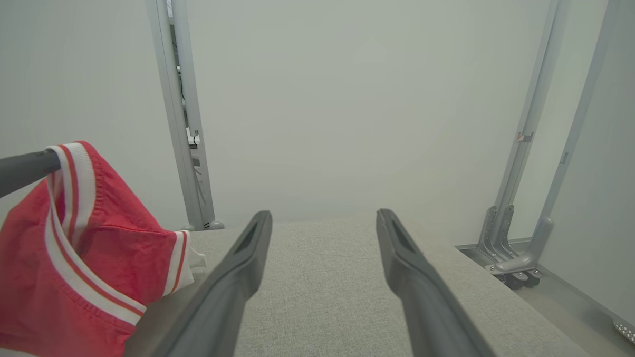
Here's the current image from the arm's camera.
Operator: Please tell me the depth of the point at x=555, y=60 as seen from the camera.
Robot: Roughly 28.8 inches.
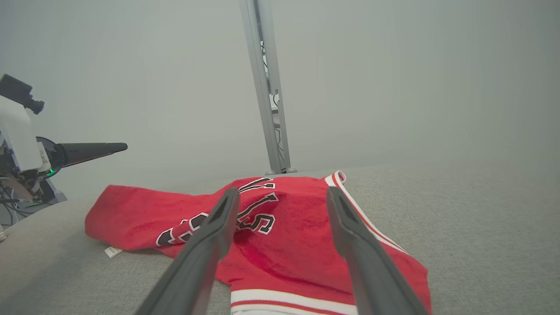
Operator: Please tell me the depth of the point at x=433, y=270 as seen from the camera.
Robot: Roughly 7.6 inches.
